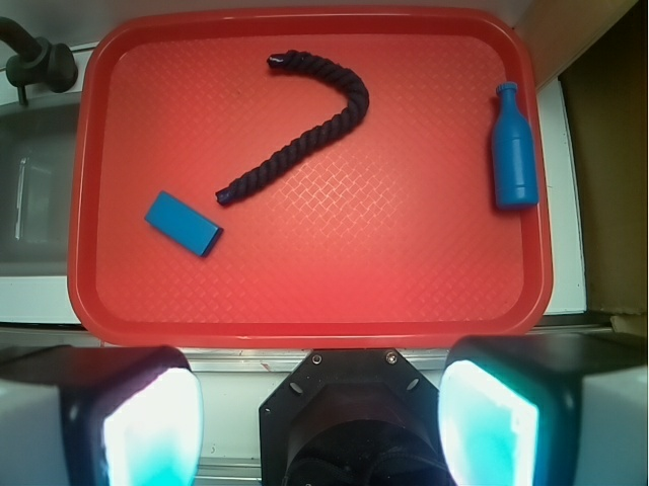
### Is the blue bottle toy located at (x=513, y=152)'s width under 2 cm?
No.

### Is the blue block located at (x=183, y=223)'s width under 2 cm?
No.

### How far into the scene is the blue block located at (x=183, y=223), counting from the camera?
29.5 cm.

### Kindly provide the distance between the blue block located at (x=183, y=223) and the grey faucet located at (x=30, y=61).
22.4 cm.

